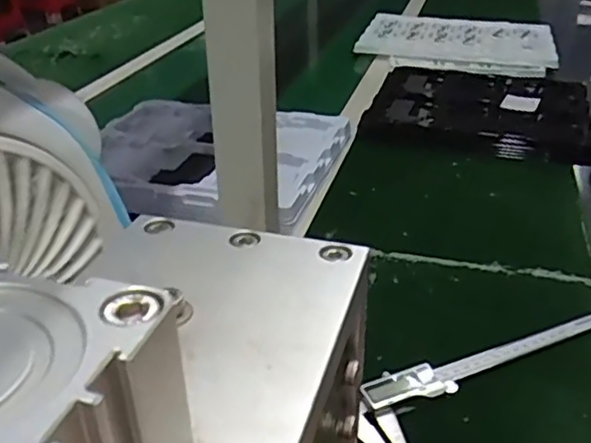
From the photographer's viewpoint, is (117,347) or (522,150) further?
(522,150)

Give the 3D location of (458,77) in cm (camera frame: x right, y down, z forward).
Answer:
(27.7, -24.4, 107.1)

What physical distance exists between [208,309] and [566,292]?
499mm

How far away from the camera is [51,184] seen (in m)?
0.371

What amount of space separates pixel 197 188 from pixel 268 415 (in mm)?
572

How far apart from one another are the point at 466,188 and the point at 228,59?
39.6 cm

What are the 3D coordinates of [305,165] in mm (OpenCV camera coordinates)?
(12, -66, 750)

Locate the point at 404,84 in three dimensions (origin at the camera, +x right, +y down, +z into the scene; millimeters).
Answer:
(178, -224, 1037)

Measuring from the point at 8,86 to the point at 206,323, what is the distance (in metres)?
0.272

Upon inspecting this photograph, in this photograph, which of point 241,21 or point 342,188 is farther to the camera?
point 342,188

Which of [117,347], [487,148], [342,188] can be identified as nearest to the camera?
[117,347]

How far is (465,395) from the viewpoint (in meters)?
0.461

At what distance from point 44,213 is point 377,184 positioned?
47.6cm

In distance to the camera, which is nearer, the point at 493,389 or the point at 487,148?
the point at 493,389

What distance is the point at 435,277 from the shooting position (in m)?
0.604

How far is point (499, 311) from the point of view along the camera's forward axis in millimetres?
570

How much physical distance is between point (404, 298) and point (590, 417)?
18.9cm

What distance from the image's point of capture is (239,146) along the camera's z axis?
503 mm

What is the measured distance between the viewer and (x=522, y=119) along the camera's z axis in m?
0.922

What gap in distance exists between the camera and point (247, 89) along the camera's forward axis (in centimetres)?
48.8

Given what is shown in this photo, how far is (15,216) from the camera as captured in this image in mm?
352

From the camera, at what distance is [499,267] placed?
610 mm

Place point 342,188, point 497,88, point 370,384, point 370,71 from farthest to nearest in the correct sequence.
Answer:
point 370,71, point 497,88, point 342,188, point 370,384
